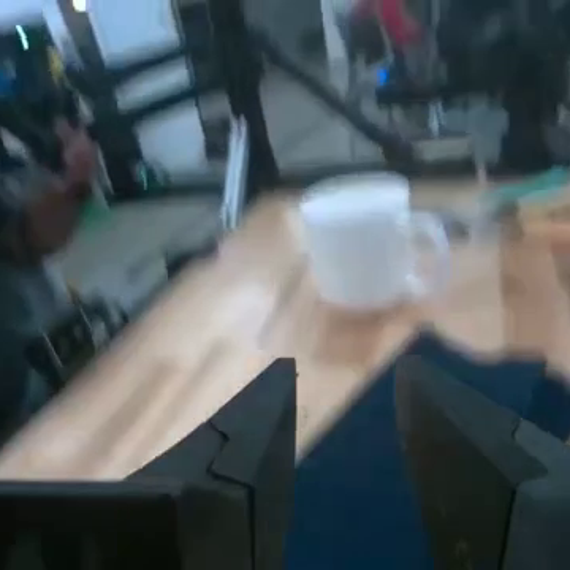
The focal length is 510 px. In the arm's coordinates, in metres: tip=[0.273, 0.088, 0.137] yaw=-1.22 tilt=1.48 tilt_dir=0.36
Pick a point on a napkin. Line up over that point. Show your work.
Napkin: at (360, 459)
Where the gripper would land: below the image
Error right in the image: about 0.005 m
Error up in the image: about 0.118 m
Image right, in the arm's axes = (cos(yaw), sin(yaw)) = (cos(-1.22), sin(-1.22)) = (0.344, -0.939)
Image up, in the arm's axes = (-sin(yaw), cos(yaw)) = (0.939, 0.344)
Move = error right * image right + error up * image up = 0.005 * (0.344, -0.939) + 0.118 * (0.939, 0.344) = (0.113, 0.036) m
Target = tip + move = (0.273, 0.088) + (0.113, 0.036) = (0.386, 0.124) m
Distance to move = sqrt(0.113^2 + 0.036^2) = 0.119 m
Lined up to begin with (within 0.02 m)? 0.119 >= 0.02, so no
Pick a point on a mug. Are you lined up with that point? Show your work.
Mug: at (361, 238)
Where the gripper would land: below the image
Error right in the image: about 0.027 m
Error up in the image: about 0.257 m
Image right, in the arm's axes = (cos(yaw), sin(yaw)) = (cos(-1.22), sin(-1.22)) = (0.344, -0.939)
Image up, in the arm's axes = (-sin(yaw), cos(yaw)) = (0.939, 0.344)
Move = error right * image right + error up * image up = 0.027 * (0.344, -0.939) + 0.257 * (0.939, 0.344) = (0.251, 0.063) m
Target = tip + move = (0.273, 0.088) + (0.251, 0.063) = (0.524, 0.151) m
Distance to move = sqrt(0.251^2 + 0.063^2) = 0.259 m
Lined up (within 0.02 m)? 0.259 >= 0.02, so no
